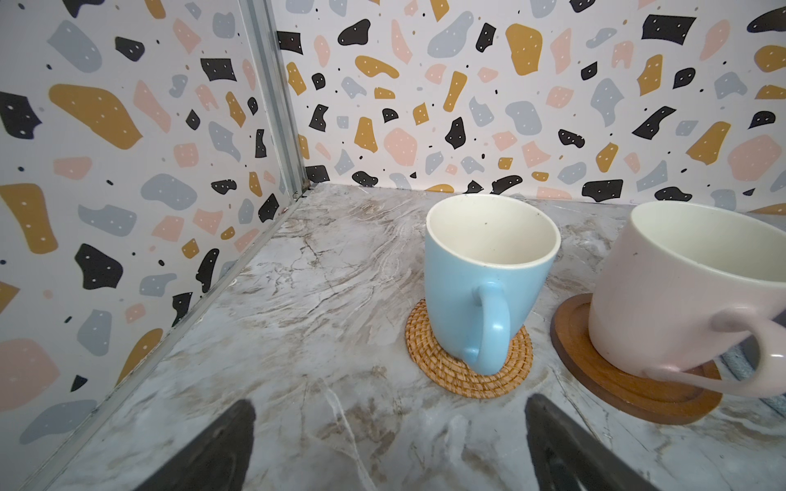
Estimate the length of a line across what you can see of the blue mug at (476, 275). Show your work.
Real size ≈ 7.4 cm
Endpoints: (425, 251), (534, 304)
Apparent size = √((534 − 425)² + (304 − 251)²) = 121 px
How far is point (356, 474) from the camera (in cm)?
17.4
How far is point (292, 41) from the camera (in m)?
0.414
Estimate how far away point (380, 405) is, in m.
0.205
